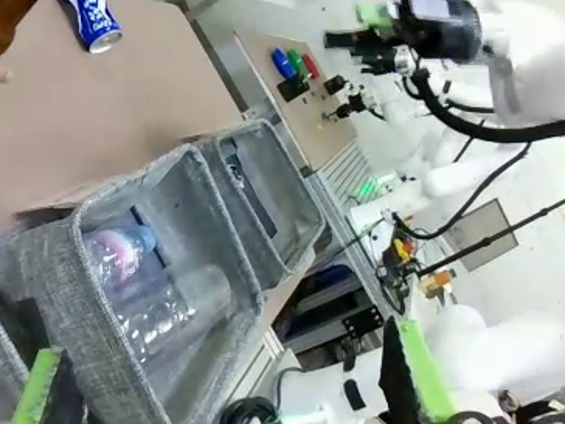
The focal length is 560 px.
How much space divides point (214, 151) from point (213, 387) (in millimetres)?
337

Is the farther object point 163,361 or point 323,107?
point 323,107

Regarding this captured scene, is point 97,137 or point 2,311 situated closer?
point 2,311

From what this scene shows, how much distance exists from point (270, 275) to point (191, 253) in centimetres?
14.0

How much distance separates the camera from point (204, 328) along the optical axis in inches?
24.90

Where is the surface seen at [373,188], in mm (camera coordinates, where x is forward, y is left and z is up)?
(2463, -402, 101)

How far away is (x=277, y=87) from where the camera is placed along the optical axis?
6.812ft

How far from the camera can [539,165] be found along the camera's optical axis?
10.535 feet

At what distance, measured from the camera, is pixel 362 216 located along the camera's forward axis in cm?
216.3

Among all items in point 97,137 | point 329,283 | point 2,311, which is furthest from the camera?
point 329,283

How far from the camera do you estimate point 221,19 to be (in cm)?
341.4

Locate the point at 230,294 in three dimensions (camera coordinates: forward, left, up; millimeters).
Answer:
(622, 57, -92)

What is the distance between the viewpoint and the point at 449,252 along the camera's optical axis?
2.721 metres

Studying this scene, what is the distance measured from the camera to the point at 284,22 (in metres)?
3.348

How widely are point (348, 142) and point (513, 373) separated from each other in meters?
1.989

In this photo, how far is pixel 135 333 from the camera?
0.542 m

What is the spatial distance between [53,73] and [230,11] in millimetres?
2966

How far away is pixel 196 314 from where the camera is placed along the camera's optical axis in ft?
2.050

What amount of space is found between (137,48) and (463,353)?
0.710m

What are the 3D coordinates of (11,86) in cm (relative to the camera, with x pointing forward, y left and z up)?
(55.1, 29.2, 13.8)

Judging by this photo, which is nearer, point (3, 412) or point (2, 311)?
point (3, 412)

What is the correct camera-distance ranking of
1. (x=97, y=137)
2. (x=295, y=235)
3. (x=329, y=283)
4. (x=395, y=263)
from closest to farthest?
(x=97, y=137) → (x=295, y=235) → (x=395, y=263) → (x=329, y=283)

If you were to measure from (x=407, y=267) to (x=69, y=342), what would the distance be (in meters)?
2.063
